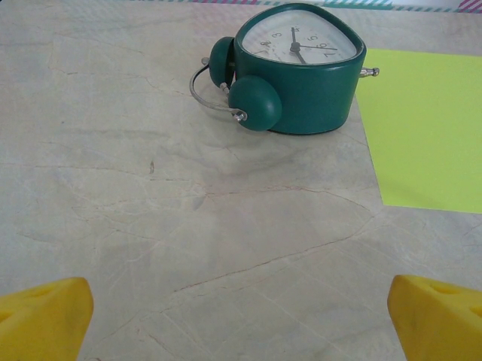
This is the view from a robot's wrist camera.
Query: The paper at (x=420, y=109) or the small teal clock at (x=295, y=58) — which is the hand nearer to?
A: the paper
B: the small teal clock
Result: B
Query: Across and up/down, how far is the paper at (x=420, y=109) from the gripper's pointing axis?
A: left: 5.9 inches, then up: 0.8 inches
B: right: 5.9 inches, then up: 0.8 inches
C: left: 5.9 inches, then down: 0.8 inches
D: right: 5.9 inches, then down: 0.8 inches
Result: B
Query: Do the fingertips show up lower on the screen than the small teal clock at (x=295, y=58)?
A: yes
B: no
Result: A
